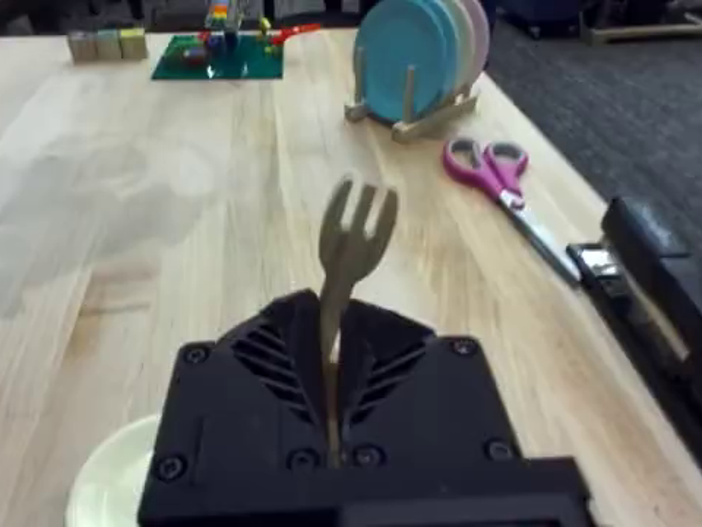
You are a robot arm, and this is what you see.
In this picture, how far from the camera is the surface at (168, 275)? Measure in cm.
~36.8 centimetres.
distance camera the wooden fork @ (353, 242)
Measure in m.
~0.197 metres.
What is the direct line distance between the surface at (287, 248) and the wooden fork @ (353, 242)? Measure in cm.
~20.5 centimetres.
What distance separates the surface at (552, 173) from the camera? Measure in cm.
~49.0 centimetres.
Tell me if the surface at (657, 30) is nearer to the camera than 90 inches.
Nope.
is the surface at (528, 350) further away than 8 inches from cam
Yep.
